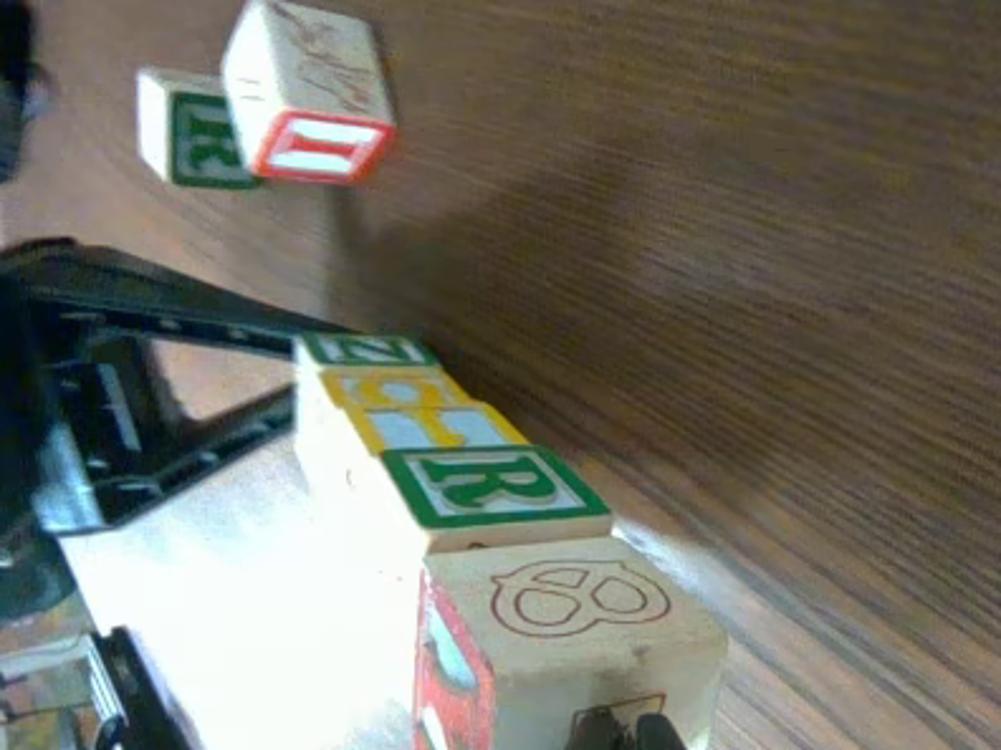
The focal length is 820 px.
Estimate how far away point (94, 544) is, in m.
0.616
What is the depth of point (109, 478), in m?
0.205
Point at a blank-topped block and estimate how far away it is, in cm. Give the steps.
Position in the image: (304, 79)
Endpoints: (228, 90), (385, 90)
Span in pixels = 385 − 228 = 157 px
True span ≈ 4.0 cm
Depth = focal length × true span / span in pixels = 820 × 4.0 / 157 = 20.9 cm
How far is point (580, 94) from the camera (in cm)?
16.0
